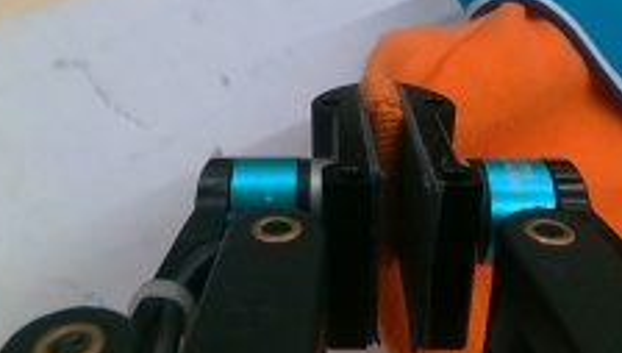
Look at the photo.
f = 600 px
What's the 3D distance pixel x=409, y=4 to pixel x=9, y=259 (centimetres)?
17.4 centimetres
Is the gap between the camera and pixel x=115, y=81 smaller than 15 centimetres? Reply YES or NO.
NO
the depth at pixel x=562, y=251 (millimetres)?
69 millimetres
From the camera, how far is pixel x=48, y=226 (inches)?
7.2 inches
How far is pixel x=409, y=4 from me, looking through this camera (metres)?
0.246 metres
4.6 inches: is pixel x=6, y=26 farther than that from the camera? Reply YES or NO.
YES
